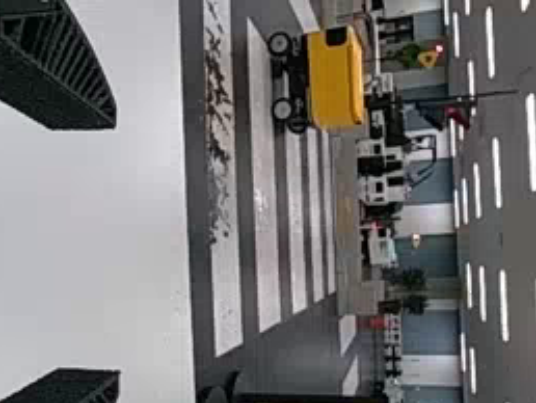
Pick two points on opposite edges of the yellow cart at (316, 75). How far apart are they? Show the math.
True span ≈ 71.3 cm
Edge pixels: (314, 33), (320, 126)
Span in the image = √((320 − 314)² + (126 − 33)²) = 93 px
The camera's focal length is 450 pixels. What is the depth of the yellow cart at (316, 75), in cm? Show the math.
Distance = focal length × true span / span in the image = 450 × 71.3 / 93 = 345.0 cm
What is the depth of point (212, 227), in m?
2.462
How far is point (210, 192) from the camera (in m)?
2.463
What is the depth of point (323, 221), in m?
5.617
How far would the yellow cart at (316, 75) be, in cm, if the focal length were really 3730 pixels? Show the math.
Distance = focal length × true span / span in the image = 3730 × 71.3 / 93 = 2859.7 cm
